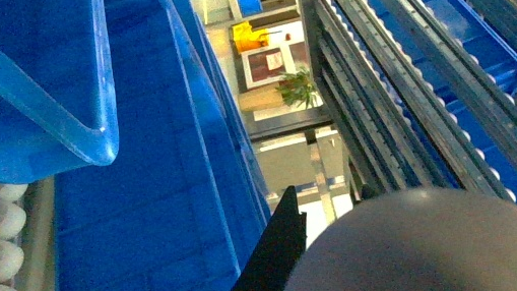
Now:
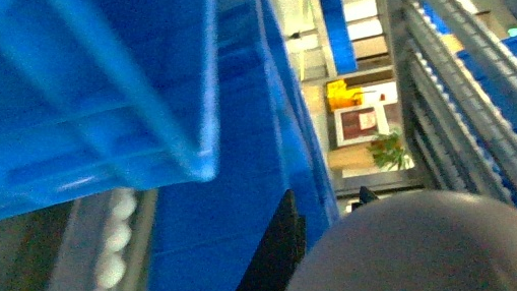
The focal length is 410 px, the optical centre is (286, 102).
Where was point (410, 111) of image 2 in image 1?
[317, 50]
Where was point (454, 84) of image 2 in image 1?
[359, 23]
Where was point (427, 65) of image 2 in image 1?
[331, 4]
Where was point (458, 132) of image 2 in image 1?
[363, 69]
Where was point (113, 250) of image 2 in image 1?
[6, 238]
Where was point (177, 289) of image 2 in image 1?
[91, 265]
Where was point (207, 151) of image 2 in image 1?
[106, 125]
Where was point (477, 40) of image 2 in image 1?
out of view
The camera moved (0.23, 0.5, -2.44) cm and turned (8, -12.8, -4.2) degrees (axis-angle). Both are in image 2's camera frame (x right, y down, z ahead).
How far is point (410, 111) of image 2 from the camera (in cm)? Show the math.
Match in image 1: (317, 50)
Lens distortion: small
Corrected for the turn = (317, 50) rotated by (-8, 12.8, 4.2) degrees = (414, 113)
Shift in x = 414 - 410 = 4 px, too small to triangulate
Depth by eye ≈ 126.0 cm
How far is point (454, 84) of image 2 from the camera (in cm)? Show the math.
Match in image 1: (359, 23)
Lens distortion: small
Corrected for the turn = (359, 23) rotated by (-8, 12.8, 4.2) degrees = (461, 87)
Shift in x = 461 - 454 = 7 px, too small to triangulate
Depth by eye ≈ 81.3 cm
